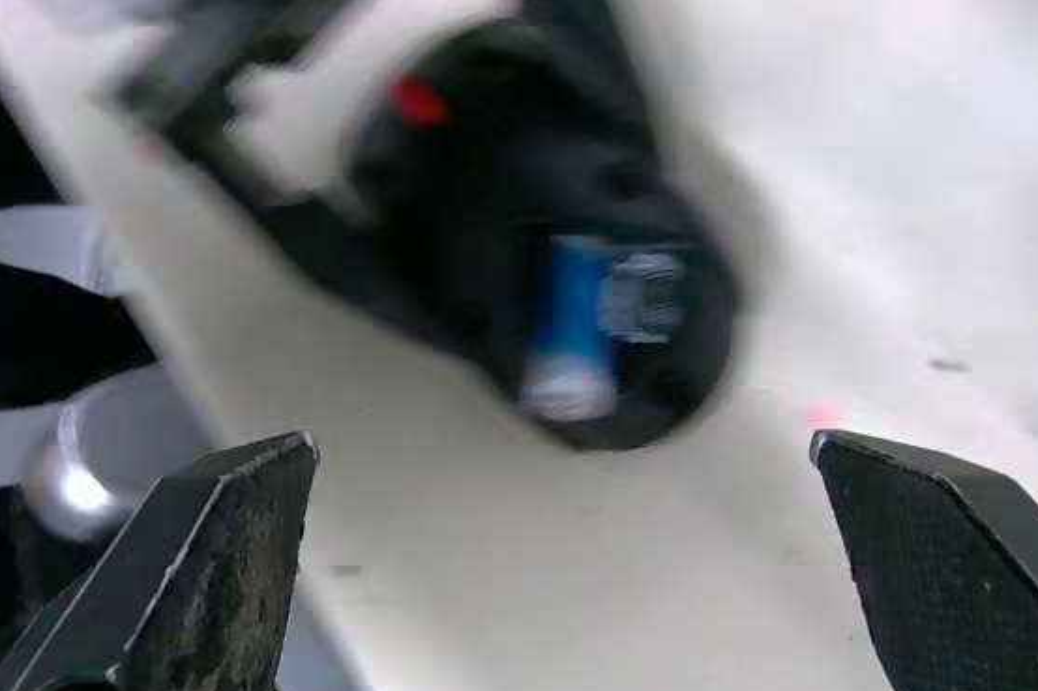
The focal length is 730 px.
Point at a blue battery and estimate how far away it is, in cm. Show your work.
Position in the image: (570, 386)
Opposite edges: (568, 236), (568, 420)
Span in pixels = 420 - 236 = 184 px
Physical span ≈ 3.7 cm
Depth = focal length × physical span / span in pixels = 730 × 3.7 / 184 = 14.7 cm
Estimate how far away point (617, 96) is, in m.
0.155
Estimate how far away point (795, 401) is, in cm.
15.1
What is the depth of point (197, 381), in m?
0.201
